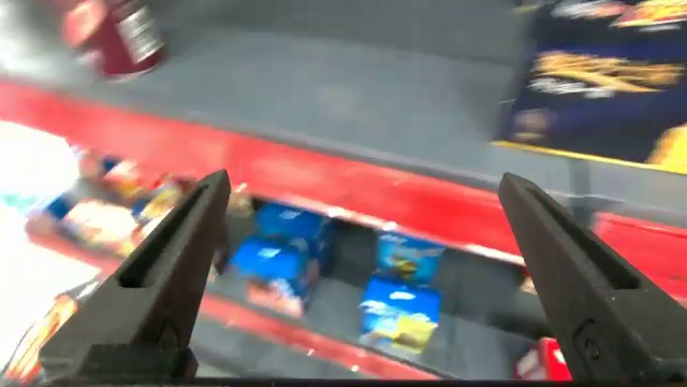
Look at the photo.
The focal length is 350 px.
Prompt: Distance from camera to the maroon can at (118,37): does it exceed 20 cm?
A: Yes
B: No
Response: A

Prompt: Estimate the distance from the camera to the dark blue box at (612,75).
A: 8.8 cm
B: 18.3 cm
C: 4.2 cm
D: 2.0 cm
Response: B

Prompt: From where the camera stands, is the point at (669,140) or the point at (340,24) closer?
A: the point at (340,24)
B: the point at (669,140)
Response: B

